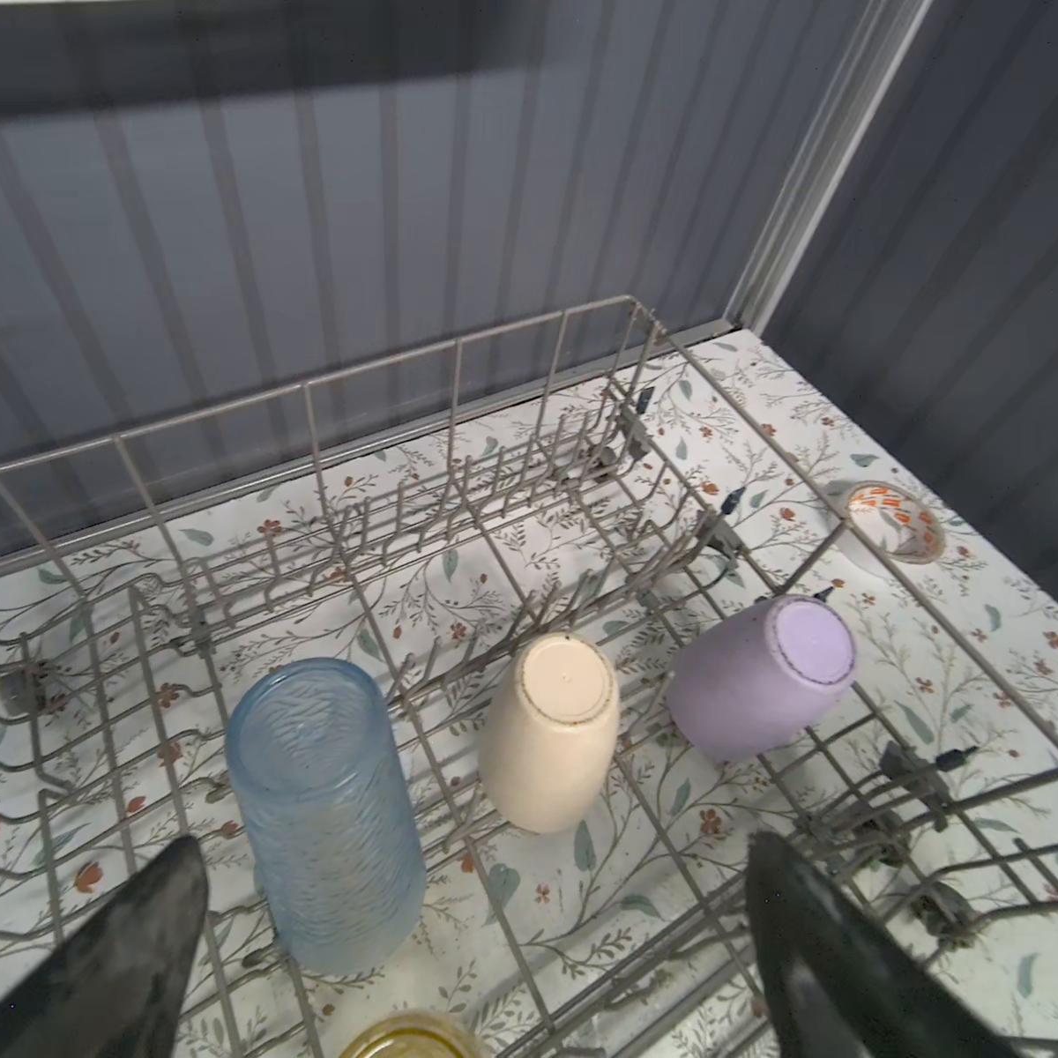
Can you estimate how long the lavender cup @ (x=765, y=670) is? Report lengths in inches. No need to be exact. 5 in
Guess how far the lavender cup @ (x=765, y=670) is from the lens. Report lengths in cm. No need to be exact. 32 cm
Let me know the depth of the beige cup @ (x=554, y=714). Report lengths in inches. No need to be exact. 11 in
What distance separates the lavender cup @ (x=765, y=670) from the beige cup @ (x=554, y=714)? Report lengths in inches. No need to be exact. 5 in
